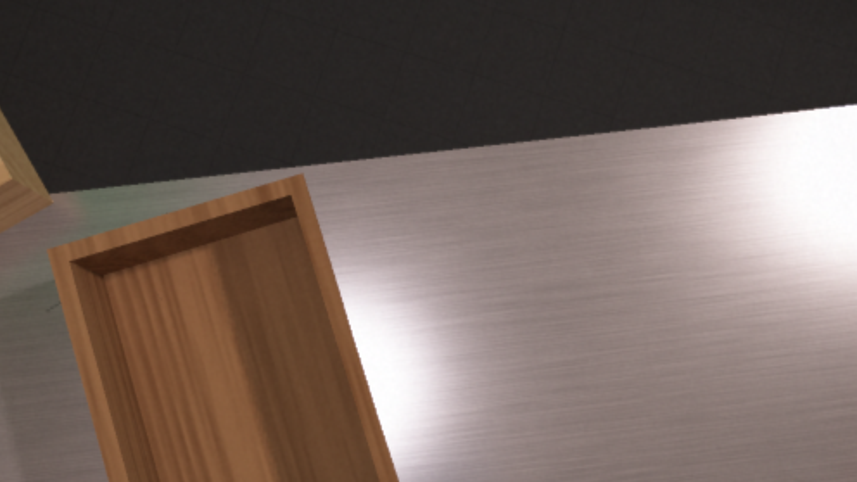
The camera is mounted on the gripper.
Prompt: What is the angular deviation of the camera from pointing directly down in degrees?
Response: 12

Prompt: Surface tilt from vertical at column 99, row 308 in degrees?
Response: 0

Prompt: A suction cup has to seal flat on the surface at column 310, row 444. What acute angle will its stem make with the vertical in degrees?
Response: 0

